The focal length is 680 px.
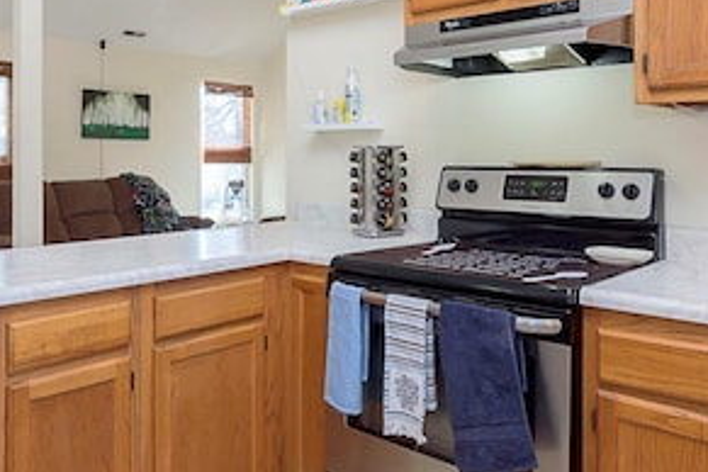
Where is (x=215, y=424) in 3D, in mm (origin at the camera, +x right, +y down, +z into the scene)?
(-417, 546, 2144)

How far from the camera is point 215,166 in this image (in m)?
8.15

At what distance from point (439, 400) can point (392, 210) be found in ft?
3.05

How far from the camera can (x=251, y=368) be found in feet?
7.28

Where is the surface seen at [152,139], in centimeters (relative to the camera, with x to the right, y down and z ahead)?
(-218, -106, 727)

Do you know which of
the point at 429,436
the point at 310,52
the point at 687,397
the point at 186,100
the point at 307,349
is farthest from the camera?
the point at 186,100

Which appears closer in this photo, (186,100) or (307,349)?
(307,349)

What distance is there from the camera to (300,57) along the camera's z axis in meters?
2.98

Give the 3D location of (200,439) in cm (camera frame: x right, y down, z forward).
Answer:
(-45, 58, 211)

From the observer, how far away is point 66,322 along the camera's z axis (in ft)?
5.68

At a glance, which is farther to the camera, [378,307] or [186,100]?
[186,100]

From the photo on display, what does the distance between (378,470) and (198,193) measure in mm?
6292

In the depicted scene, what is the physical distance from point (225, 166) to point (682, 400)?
7.23m

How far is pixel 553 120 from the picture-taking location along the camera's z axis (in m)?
2.28

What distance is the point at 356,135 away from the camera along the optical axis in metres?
2.86

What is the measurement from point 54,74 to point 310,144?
446 cm

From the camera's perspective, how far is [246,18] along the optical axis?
712 centimetres

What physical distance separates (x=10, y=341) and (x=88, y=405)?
280 millimetres

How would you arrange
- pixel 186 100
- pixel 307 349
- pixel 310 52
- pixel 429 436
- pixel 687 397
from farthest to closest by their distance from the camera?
pixel 186 100 → pixel 310 52 → pixel 307 349 → pixel 429 436 → pixel 687 397

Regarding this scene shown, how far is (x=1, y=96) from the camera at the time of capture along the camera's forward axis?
20.1 ft

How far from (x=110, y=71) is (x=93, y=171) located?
3.39 feet

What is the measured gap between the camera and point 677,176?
205 cm
